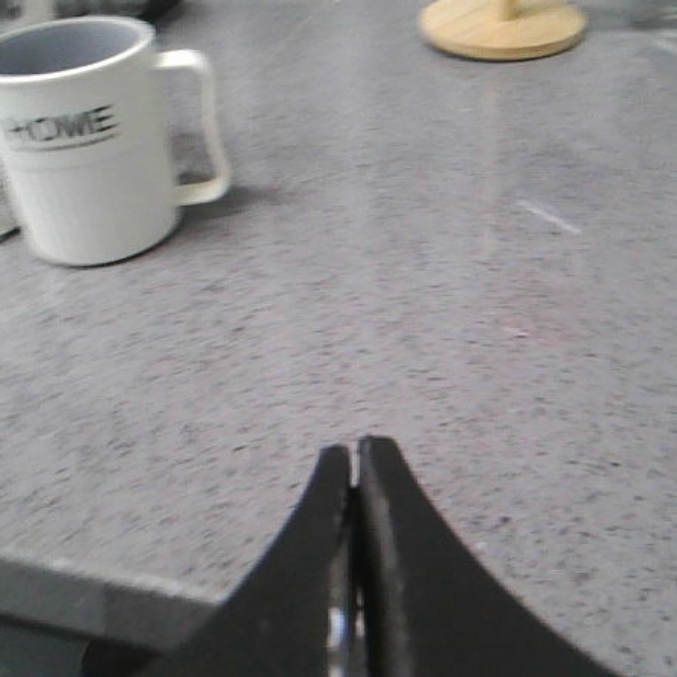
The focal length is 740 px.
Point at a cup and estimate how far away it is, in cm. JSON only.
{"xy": [65, 91], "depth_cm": 29.9}
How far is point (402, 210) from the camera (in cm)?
37.9
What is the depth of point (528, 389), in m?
0.272
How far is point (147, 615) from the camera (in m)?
0.224
